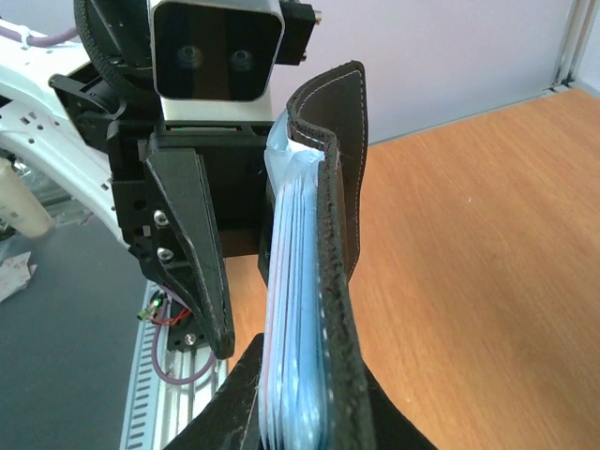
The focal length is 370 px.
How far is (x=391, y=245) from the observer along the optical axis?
53.8cm

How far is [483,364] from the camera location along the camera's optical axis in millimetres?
398

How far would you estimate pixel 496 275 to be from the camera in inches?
18.39

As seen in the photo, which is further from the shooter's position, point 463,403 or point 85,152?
point 85,152

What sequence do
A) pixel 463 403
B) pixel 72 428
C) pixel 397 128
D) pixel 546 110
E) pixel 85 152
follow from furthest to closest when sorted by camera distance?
pixel 397 128 > pixel 546 110 > pixel 72 428 > pixel 85 152 > pixel 463 403

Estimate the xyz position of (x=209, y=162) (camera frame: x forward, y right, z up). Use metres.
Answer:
(0.158, -0.038, 0.026)

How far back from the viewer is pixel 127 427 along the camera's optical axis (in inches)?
17.24

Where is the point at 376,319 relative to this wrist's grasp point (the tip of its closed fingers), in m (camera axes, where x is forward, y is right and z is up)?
(0.369, 0.099, -0.088)

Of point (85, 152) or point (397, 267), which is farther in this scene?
point (397, 267)

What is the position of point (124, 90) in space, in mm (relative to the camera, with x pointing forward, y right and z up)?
(170, -80, 61)

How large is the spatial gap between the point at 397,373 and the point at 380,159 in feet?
1.28

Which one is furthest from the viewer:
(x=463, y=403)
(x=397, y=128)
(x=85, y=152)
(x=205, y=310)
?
(x=397, y=128)

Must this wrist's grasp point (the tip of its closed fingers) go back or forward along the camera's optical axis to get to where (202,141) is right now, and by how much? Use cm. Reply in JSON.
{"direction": "forward", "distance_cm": 5.9}

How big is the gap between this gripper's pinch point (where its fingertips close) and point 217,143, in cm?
9.5

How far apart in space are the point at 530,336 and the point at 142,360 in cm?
48.1

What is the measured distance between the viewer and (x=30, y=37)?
299 millimetres

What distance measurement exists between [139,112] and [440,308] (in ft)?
1.34

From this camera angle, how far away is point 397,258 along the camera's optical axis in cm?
52.0

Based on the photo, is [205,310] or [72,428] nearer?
[205,310]

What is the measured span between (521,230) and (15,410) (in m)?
0.73

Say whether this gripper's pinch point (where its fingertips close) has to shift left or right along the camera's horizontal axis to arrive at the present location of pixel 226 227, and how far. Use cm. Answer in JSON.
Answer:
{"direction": "left", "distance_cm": 3.6}

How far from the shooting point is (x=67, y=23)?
55.7cm

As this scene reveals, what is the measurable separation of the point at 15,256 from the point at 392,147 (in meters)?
0.77

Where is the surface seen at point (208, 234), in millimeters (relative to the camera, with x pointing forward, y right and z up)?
(130, -31, -4)

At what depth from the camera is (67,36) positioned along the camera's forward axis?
0.971 feet

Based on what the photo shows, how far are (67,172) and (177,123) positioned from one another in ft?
1.04

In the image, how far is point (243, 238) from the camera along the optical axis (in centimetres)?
18.9
